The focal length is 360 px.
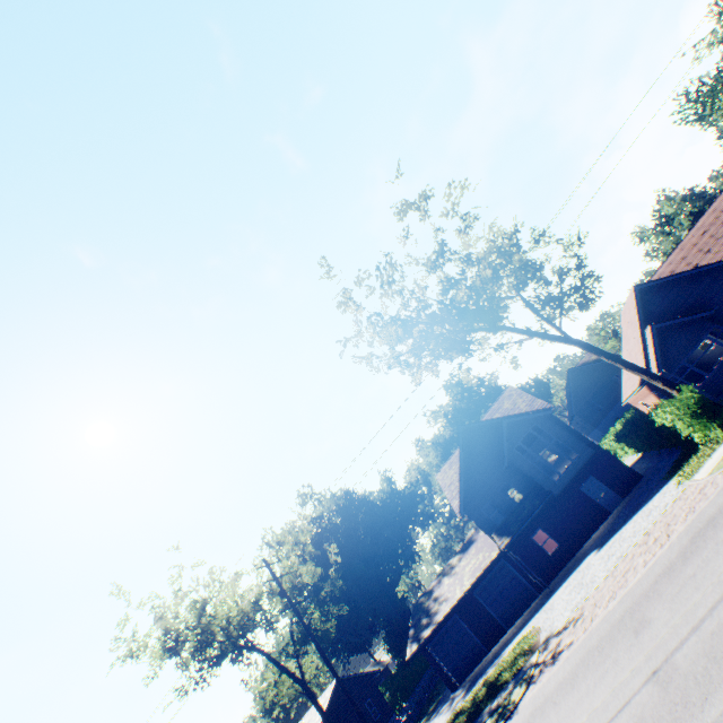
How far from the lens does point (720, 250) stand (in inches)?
1041

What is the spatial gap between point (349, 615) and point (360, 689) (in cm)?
1227

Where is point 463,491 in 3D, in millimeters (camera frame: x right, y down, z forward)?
(8126, 10371, 28734)

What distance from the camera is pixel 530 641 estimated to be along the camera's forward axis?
18703 millimetres

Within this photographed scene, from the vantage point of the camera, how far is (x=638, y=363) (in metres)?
26.4

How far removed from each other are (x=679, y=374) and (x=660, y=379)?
781 inches

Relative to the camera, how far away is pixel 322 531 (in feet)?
177

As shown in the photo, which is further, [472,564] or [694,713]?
[472,564]

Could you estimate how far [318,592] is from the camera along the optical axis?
4856 cm

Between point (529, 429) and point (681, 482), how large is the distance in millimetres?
10674

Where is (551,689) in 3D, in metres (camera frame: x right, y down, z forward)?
(6.46, 11.13, 12.27)

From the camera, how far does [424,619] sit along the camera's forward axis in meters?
28.5

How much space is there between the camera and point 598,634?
12297 mm

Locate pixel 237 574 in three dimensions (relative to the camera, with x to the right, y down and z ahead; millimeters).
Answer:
(-9100, 15665, 26594)

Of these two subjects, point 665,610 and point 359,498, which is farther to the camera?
point 359,498

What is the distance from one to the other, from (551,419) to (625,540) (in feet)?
35.5

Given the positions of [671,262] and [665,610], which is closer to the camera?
[665,610]

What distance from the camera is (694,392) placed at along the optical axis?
16297 mm

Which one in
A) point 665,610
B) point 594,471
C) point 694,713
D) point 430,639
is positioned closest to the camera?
point 694,713

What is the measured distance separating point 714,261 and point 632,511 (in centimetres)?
1979

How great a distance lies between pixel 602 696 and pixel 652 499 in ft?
40.9

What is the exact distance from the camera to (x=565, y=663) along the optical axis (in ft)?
42.2

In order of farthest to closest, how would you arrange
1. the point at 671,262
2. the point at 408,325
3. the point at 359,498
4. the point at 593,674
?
1. the point at 359,498
2. the point at 671,262
3. the point at 408,325
4. the point at 593,674
